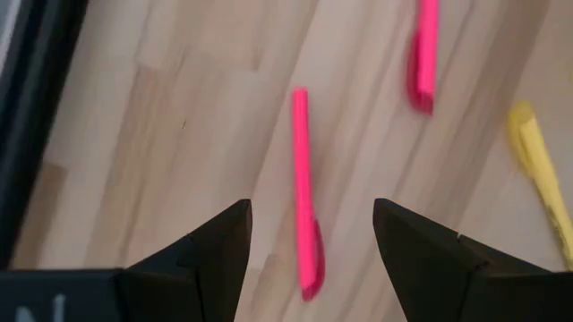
> State the distance between the gripper fingertips and the yellow highlighter at (x=525, y=138).
170 millimeters
> how far r the fingers from the pink marker at (x=309, y=238)
81 millimeters
